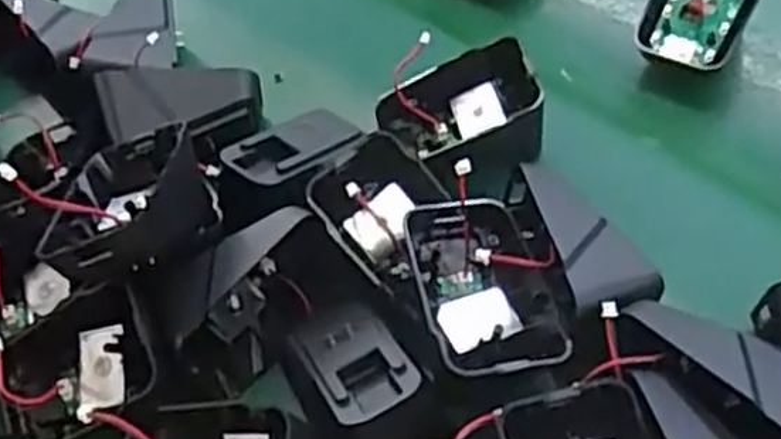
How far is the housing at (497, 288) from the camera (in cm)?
32.6
